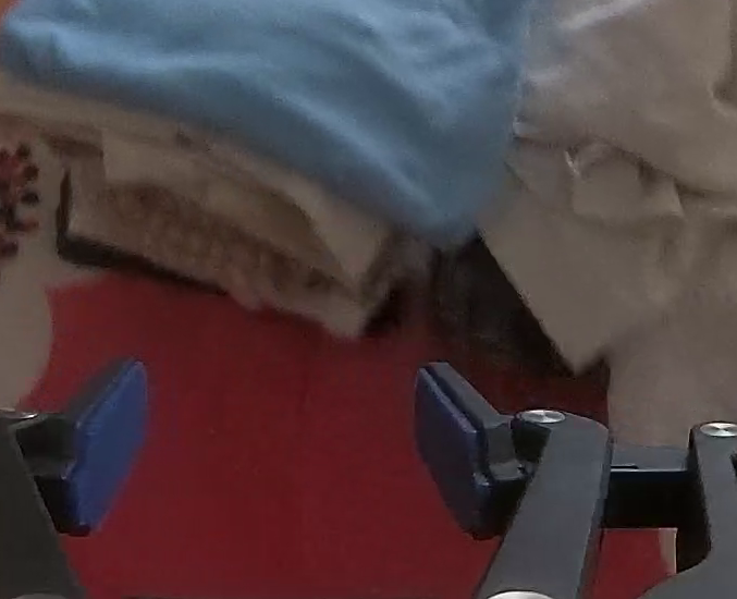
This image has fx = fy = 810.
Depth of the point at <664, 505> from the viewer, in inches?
3.8in
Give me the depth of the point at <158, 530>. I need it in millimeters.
389mm
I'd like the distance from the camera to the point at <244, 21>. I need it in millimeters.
327mm
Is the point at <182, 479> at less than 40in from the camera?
yes
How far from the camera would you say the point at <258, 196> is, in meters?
0.348m
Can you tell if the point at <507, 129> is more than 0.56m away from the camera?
no
